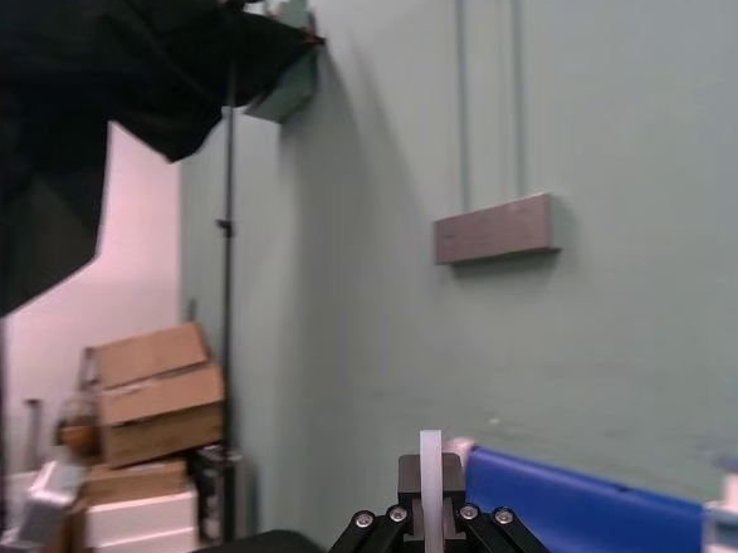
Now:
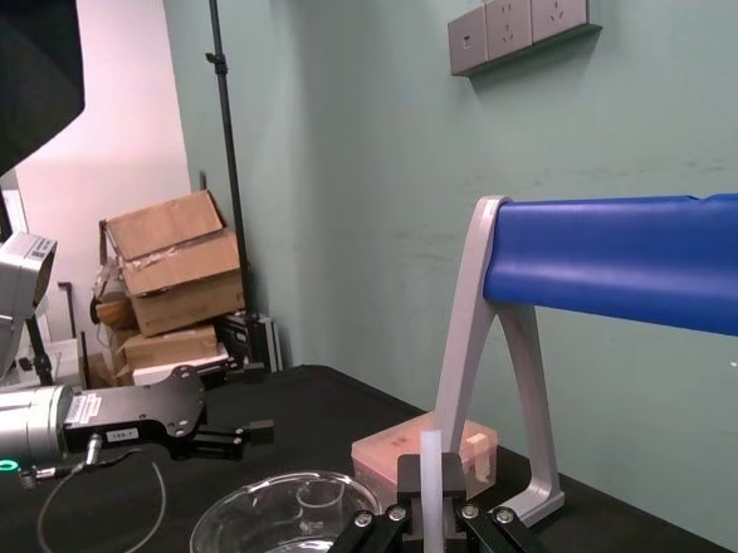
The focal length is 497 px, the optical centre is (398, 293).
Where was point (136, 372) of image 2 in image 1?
[92, 509]
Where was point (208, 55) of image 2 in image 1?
[217, 221]
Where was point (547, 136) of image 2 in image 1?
[516, 328]
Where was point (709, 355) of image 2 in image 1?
out of view
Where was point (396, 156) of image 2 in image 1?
[381, 321]
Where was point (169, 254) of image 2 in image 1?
[148, 384]
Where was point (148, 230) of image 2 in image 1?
[132, 359]
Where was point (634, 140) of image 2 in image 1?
[590, 345]
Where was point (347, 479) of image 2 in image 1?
out of view
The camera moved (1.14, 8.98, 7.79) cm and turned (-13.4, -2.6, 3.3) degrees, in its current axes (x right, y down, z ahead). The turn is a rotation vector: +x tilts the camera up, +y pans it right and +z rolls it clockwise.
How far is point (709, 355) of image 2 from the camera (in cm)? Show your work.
Match in image 1: out of view, so can't triangulate
Estimated depth ~ 61.6 cm
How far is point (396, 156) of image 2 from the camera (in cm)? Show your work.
Match in image 1: (381, 321)
Lens distortion: small
Corrected for the turn = (381, 321) rotated by (13.4, 2.6, -3.3) degrees = (402, 204)
Shift in y = 204 - 156 = 48 px
Pixels from centre = 204 - 293 = -89 px
Depth = (focal length * move down - pixels from centre * move ahead) / shift = (497 * 8.98 - (-89) * 7.79) / 48 = (4463.06 - (-693.31)) / 48 = 5156.37 / 48 = 107.4 cm
